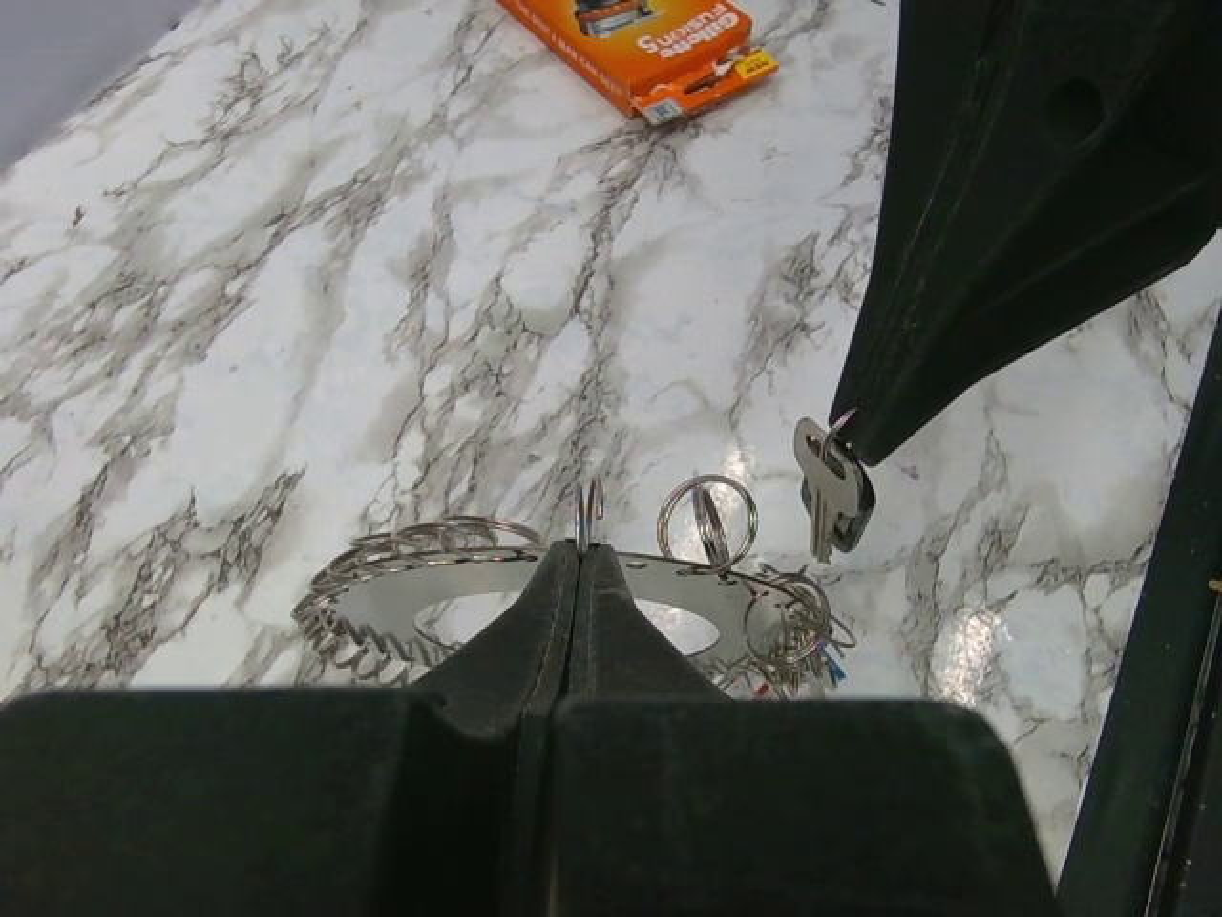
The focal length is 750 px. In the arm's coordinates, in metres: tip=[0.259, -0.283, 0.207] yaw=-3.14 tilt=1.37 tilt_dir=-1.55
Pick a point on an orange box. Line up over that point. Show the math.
Orange box: pixel (663, 58)
Spot straight below the gripper: (636, 726)
Offset right in the picture: about 0.024 m
Offset up in the picture: about 0.395 m
Picture right, in the arm's axes = (cos(yaw), sin(yaw)) = (cos(-3.14), sin(-3.14)) = (-1.000, -0.002)
Picture up, in the arm's axes = (-sin(yaw), cos(yaw)) = (0.002, -1.000)
Move = offset right * picture right + offset up * picture up = 0.024 * (-1.000, -0.002) + 0.395 * (0.002, -1.000) = (-0.023, -0.395) m
New position = tip + move = (0.259, -0.283) + (-0.023, -0.395) = (0.236, -0.678) m
Length of the move = sqrt((-0.023)^2 + (-0.395)^2) = 0.396 m
Already lined up (within 0.02 m)? 0.396 >= 0.02, so no
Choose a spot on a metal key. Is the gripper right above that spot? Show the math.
Metal key: pixel (837, 491)
Spot straight below the gripper: (636, 726)
Offset right in the picture: about 0.057 m
Offset up in the picture: about 0.025 m
Picture right, in the arm's axes = (cos(yaw), sin(yaw)) = (cos(-3.14), sin(-3.14)) = (-1.000, -0.002)
Picture up, in the arm's axes = (-sin(yaw), cos(yaw)) = (0.002, -1.000)
Move = offset right * picture right + offset up * picture up = 0.057 * (-1.000, -0.002) + 0.025 * (0.002, -1.000) = (-0.057, -0.025) m
New position = tip + move = (0.259, -0.283) + (-0.057, -0.025) = (0.202, -0.308) m
Length of the move = sqrt((-0.057)^2 + (-0.025)^2) = 0.062 m
Lined up (within 0.02 m)? 0.062 >= 0.02, so no
